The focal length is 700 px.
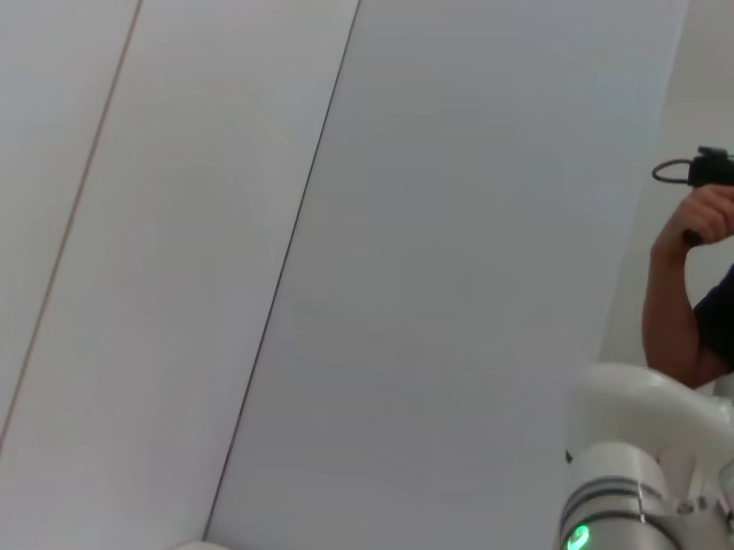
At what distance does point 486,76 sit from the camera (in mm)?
825

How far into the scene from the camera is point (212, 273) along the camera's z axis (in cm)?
68.6

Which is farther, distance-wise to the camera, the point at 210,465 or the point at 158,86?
the point at 210,465

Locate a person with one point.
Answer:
[669,304]

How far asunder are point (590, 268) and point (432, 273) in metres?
0.174

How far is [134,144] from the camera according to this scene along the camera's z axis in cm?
52.6

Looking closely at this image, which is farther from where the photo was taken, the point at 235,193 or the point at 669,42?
the point at 669,42

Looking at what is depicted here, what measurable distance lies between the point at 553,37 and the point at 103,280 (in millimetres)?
577

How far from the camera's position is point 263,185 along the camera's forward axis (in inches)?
29.13

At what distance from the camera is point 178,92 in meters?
0.559

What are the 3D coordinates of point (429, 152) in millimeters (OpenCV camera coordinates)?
(83, -149, 829)

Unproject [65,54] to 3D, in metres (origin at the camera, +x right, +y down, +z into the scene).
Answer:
(-0.184, -0.141, 0.442)

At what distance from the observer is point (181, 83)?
56.1cm

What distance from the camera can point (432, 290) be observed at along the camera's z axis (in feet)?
2.652

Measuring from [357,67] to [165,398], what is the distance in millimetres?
457

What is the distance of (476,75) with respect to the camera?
0.827 m

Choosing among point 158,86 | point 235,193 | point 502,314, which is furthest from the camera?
point 502,314

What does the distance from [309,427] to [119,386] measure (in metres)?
0.284
